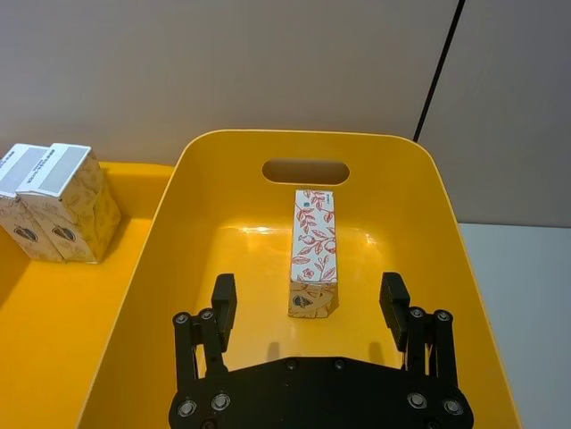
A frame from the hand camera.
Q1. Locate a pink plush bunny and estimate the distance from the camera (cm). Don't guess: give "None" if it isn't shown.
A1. None

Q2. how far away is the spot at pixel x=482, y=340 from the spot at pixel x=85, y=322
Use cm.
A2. 31.2

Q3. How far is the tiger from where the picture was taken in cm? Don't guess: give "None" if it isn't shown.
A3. None

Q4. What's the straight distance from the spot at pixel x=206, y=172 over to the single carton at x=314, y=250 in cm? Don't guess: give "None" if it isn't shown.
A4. 12.1

